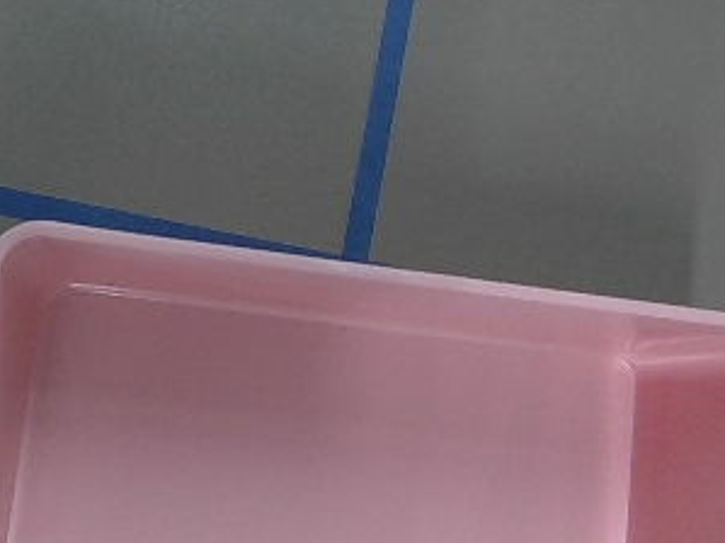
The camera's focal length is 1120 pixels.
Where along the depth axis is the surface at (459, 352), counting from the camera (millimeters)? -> It's roughly 424 mm from the lens.
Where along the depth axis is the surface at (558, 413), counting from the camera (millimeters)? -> It's roughly 431 mm from the lens.
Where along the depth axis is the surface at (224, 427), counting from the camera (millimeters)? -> It's roughly 403 mm from the lens.
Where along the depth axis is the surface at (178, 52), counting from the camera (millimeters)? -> It's roughly 411 mm from the lens.
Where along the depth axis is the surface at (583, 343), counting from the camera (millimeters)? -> It's roughly 418 mm from the lens.
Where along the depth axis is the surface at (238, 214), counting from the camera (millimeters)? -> It's roughly 412 mm from the lens.
